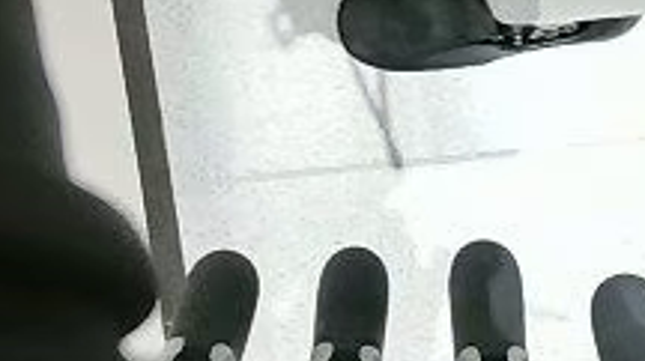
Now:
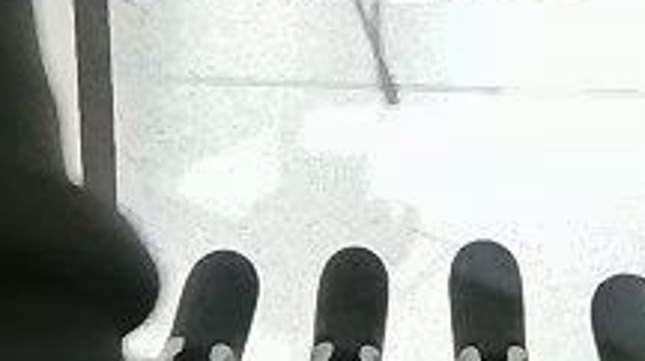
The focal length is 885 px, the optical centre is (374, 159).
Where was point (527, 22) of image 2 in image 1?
[584, 75]
